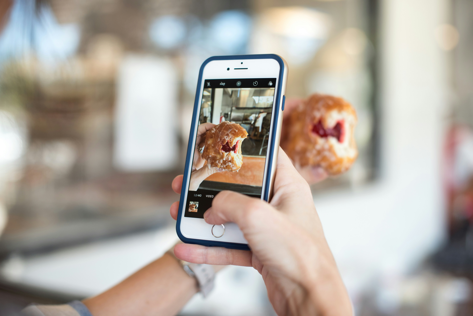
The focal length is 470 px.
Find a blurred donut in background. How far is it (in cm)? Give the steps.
Pixel: (320, 134)
Edges: (309, 97), (333, 174)
Size in pixels = sqrt((333 - 309)^2 + (174 - 97)^2) = 81 px
Real size: about 7.1 cm
Distance = focal length * real size / size in pixels = 470 * 7.1 / 81 = 41.2 cm
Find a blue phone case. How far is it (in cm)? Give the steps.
Pixel: (190, 149)
Edges: (201, 244), (251, 55)
Size in pixels = sqrt((251 - 201)^2 + (244 - 55)^2) = 196 px
Real size: about 14.2 cm
Distance = focal length * real size / size in pixels = 470 * 14.2 / 196 = 34.1 cm
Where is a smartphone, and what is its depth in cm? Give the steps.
Pixel: (254, 152)
Edges: (204, 244), (255, 56)
Size in pixels = sqrt((255 - 204)^2 + (244 - 56)^2) = 195 px
Real size: about 14.5 cm
Distance = focal length * real size / size in pixels = 470 * 14.5 / 195 = 34.9 cm
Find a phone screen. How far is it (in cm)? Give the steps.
Pixel: (229, 140)
Edges: (203, 217), (250, 79)
Size in pixels = sqrt((250 - 203)^2 + (217 - 79)^2) = 146 px
Real size: about 10.8 cm
Distance = focal length * real size / size in pixels = 470 * 10.8 / 146 = 34.8 cm
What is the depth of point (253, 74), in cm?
35.7
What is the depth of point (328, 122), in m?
0.407
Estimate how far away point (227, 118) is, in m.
0.348
